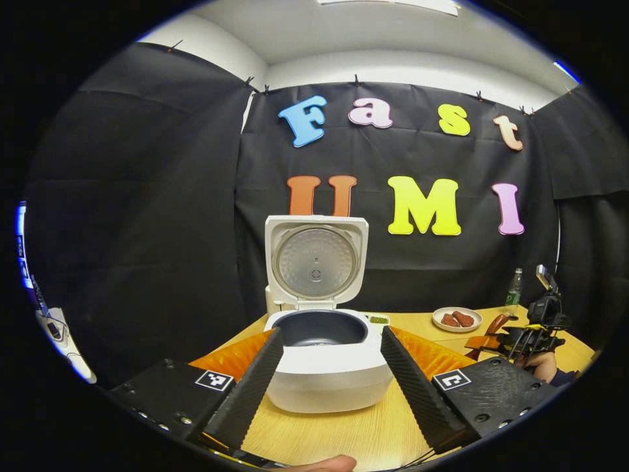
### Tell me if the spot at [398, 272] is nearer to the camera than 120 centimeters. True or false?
true

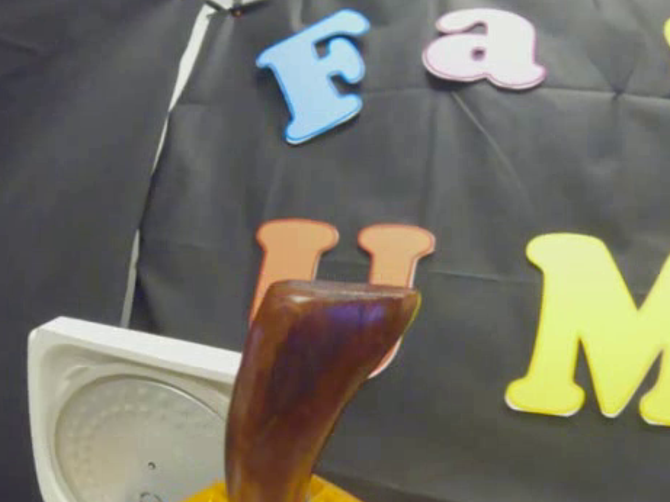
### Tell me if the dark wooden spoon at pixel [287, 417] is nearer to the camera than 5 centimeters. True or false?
false

